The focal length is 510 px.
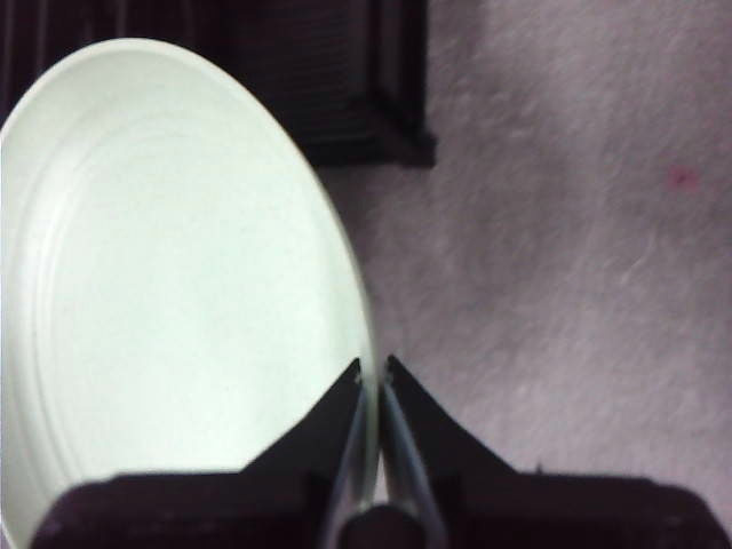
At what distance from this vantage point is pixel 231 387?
167 mm

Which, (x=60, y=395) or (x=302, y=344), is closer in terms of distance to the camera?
(x=302, y=344)

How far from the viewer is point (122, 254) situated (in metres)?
0.19

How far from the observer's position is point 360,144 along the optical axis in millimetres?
239

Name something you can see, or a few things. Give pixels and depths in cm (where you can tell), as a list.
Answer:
- green plate (172, 299): 17.8 cm
- rack (344, 93)

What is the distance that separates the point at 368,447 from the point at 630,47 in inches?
7.70

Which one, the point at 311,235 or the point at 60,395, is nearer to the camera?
the point at 311,235

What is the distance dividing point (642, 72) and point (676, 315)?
9.9 centimetres

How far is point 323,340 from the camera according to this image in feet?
0.48

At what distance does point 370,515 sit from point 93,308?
16.2 centimetres

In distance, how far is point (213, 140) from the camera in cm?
15.6

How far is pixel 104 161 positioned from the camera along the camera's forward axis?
7.17 inches

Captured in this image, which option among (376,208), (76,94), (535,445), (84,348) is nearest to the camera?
(76,94)

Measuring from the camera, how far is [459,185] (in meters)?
0.24

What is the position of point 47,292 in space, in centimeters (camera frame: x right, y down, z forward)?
(-12.9, 0.8, 20.5)

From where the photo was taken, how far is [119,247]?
0.614ft

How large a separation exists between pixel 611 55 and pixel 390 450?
19.3 cm

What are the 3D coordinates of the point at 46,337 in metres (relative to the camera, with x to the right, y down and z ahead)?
(-0.131, 0.026, 0.206)
